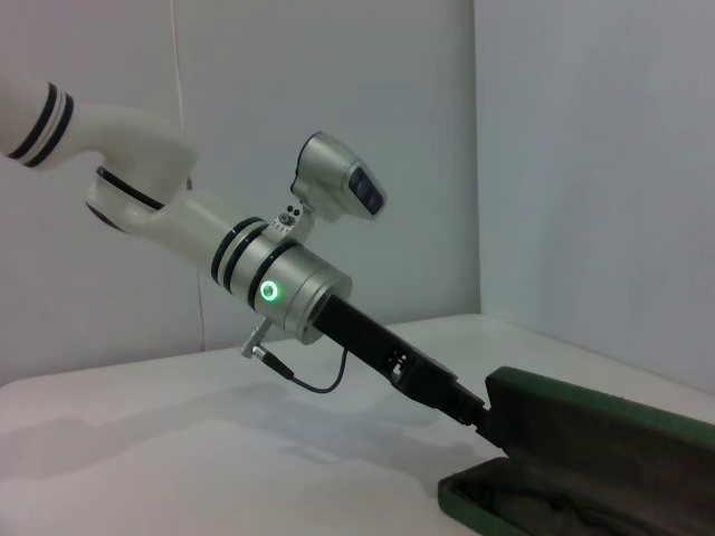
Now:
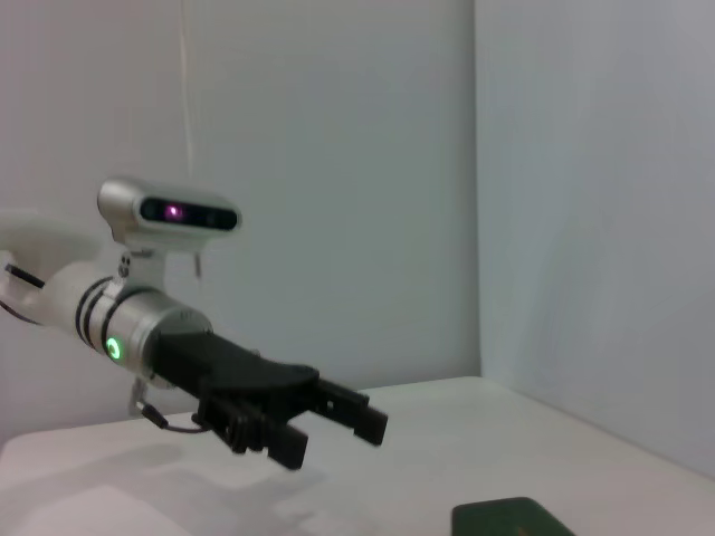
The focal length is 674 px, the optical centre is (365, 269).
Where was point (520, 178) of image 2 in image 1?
[519, 106]
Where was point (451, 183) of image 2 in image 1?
[448, 117]
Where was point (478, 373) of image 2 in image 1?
[479, 310]
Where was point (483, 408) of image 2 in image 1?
[485, 342]
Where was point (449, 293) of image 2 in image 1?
[447, 230]
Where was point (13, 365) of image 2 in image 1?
[6, 310]
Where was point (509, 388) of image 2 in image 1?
[510, 323]
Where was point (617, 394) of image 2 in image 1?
[622, 321]
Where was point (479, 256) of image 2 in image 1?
[478, 191]
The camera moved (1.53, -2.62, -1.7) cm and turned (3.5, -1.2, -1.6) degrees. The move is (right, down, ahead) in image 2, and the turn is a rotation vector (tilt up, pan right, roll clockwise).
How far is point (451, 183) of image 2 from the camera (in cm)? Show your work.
In image 1: (448, 117)
Lens distortion: small
With the camera's turn undone = (448, 117) rotated by (-3.5, 1.2, 1.6) degrees = (465, 162)
Shift in y = 162 - 183 = -21 px
Pixels from centre = 162 - 269 = -107 px
Depth = (focal length * move down - pixels from centre * move ahead) / shift = (674 * (-2.62) - (-107) * (-1.7)) / (-21) = (-1765.88 - 181.9) / (-21) = -1947.78 / (-21) = 92.8 cm
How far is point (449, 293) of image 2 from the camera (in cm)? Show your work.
In image 1: (447, 230)
Lens distortion: small
With the camera's turn undone = (447, 230) rotated by (-3.5, 1.2, 1.6) degrees = (462, 274)
Shift in y = 274 - 293 = -19 px
Pixels from centre = 274 - 269 = 5 px
Depth = (focal length * move down - pixels from centre * move ahead) / shift = (674 * (-2.62) - 5 * (-1.7)) / (-19) = (-1765.88 - (-8.5)) / (-19) = -1757.38 / (-19) = 92.5 cm
